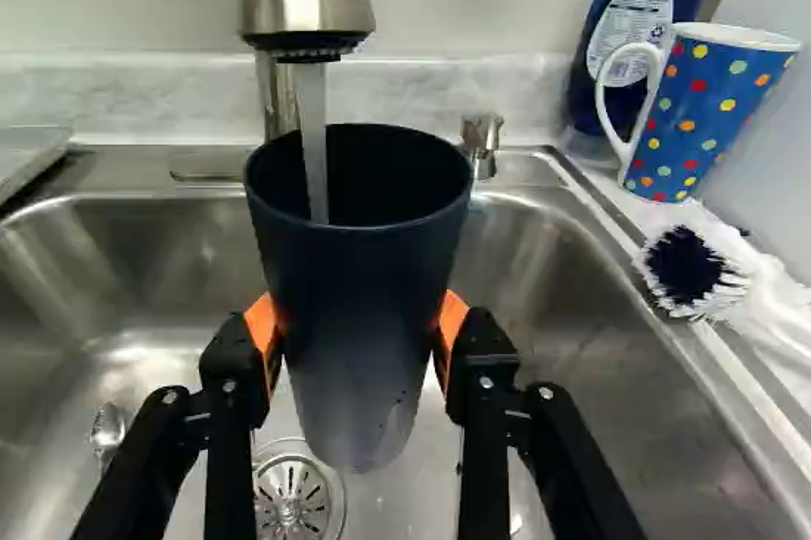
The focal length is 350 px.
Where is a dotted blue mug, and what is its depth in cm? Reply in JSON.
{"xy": [708, 108], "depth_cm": 25.7}
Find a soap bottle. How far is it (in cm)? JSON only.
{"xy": [636, 12], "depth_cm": 29.7}
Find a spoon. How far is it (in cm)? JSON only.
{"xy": [108, 428], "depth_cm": 34.1}
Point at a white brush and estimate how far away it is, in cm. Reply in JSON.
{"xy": [695, 270], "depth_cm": 19.9}
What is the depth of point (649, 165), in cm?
30.3
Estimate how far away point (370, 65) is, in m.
0.378
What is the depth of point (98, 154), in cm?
38.0
